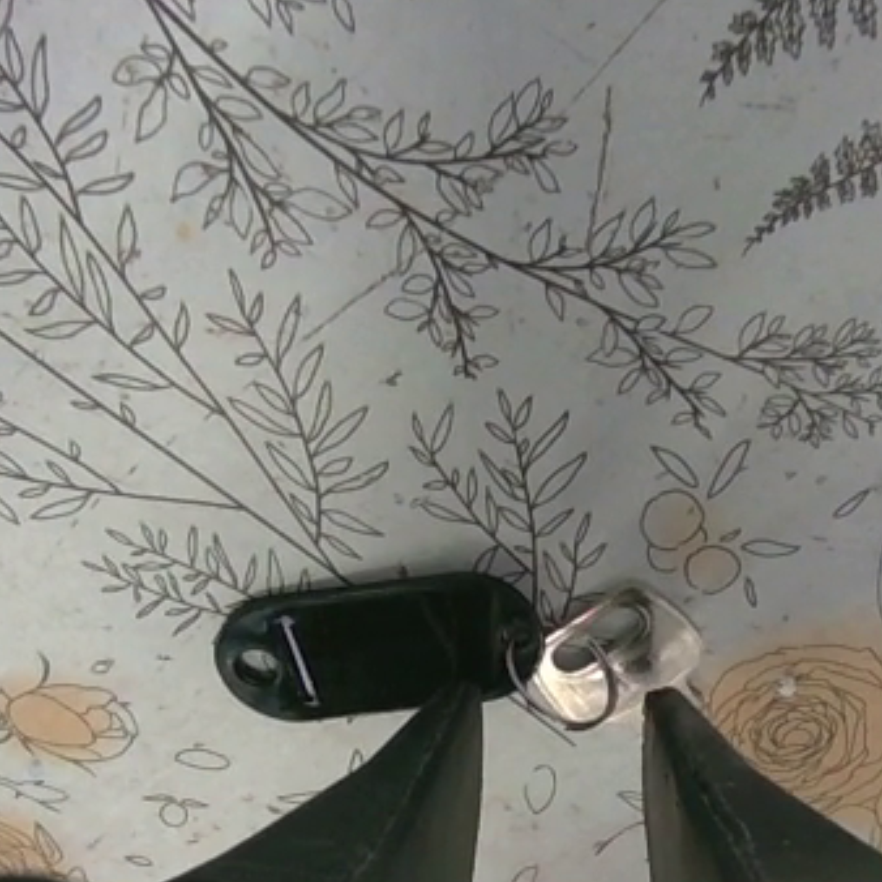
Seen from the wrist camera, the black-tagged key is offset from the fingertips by 29 mm to the left.
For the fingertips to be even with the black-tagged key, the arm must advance 6 mm.
